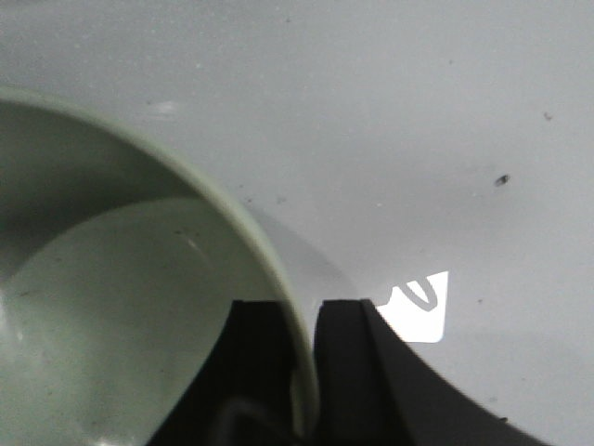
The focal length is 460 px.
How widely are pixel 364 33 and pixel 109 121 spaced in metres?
0.083

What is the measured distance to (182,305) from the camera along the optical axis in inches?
5.82

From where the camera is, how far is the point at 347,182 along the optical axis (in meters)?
0.147

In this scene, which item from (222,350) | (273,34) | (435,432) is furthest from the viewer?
(273,34)

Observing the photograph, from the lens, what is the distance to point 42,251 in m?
0.148

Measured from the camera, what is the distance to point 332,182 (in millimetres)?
147

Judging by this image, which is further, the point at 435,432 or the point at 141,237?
the point at 141,237

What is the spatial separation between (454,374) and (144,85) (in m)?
0.140

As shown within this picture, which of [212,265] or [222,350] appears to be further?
[212,265]

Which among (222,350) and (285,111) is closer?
(222,350)

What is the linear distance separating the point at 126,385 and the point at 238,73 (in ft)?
0.348

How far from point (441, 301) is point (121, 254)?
0.348 ft

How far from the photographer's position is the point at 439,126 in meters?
0.143

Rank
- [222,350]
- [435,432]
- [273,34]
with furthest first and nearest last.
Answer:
[273,34] → [222,350] → [435,432]

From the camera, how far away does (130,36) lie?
141mm

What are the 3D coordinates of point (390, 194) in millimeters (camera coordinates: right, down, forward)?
(31, -6, 147)

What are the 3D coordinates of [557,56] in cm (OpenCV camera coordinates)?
(7.9, -4.7, 13.8)

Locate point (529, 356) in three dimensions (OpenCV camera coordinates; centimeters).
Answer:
(8.0, 4.9, 15.6)

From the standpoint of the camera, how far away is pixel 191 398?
79mm

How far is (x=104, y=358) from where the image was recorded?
149 mm

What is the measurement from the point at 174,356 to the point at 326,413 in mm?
85

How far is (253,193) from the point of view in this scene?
0.149 m
